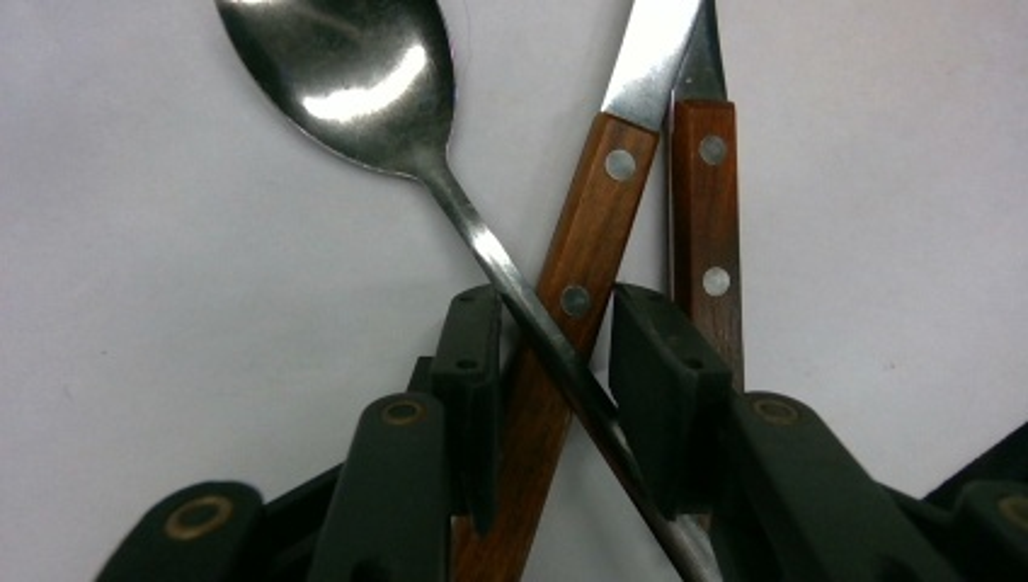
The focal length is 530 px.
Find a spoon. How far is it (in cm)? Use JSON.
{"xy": [347, 61], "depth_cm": 9.8}
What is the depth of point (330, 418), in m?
0.105
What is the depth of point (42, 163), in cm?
9.4
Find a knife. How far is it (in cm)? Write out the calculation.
Pixel: (701, 120)
Opposite edges: (669, 196), (735, 194)
Apparent size = √((735 - 669)² + (196 - 194)²) = 66 px
Real size ≈ 1.3 cm
Depth = focal length × real size / apparent size = 530 × 1.3 / 66 = 10.4 cm
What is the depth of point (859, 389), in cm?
12.6
